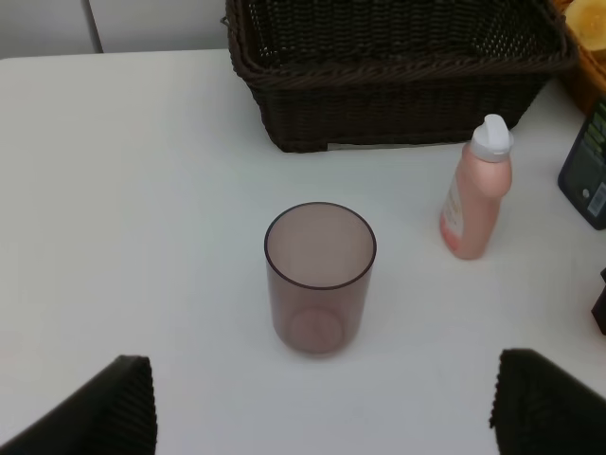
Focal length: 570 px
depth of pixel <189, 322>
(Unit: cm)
42.8 centimetres.
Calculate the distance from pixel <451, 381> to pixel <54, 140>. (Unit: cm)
41.7 centimetres.
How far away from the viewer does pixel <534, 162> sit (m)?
0.551 metres.
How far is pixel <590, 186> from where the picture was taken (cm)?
48.7 centimetres.
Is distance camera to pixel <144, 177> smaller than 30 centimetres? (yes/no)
No.
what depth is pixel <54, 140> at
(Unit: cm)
55.4 centimetres.
